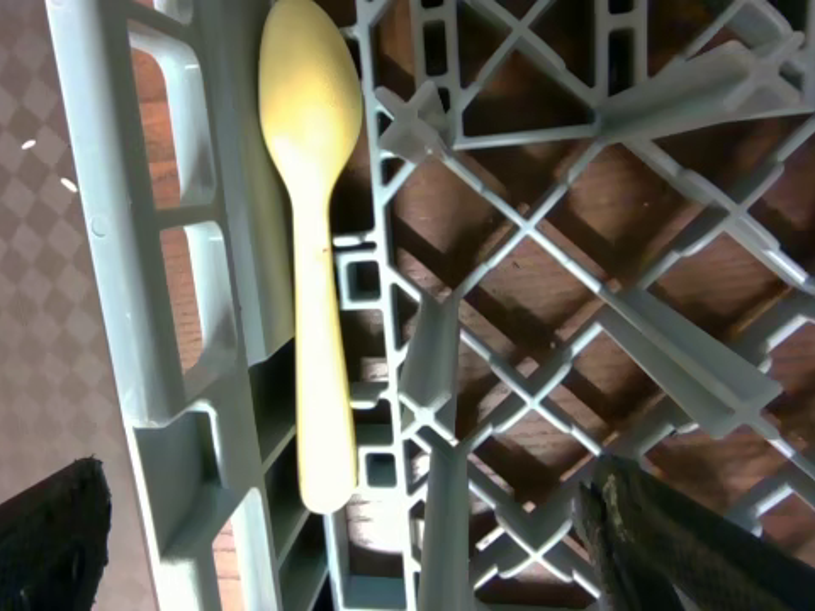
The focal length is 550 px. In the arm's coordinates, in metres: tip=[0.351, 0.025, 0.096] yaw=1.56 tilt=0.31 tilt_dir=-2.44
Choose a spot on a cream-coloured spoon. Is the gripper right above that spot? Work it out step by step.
Cream-coloured spoon: at (311, 94)
Spot straight below the gripper: (394, 358)
Error right in the picture ≈ -0.022 m
Error up in the picture ≈ 0.079 m
Picture right, in the arm's axes = (cos(yaw), sin(yaw)) = (cos(1.56), sin(1.56)) = (0.011, 1.000)
Picture up, in the arm's axes = (-sin(yaw), cos(yaw)) = (-1.000, 0.011)
Move = error right × picture right + error up × picture up = -0.022 × (0.011, 1.000) + 0.079 × (-1.000, 0.011) = (-0.079, -0.021) m
Goal = tip + move = (0.351, 0.025) + (-0.079, -0.021) = (0.272, 0.004) m
Length of the move = √((-0.079)² + (-0.021)²) = 0.082 m
Lined up (within 0.02 m)? 0.082 ≥ 0.02, so no
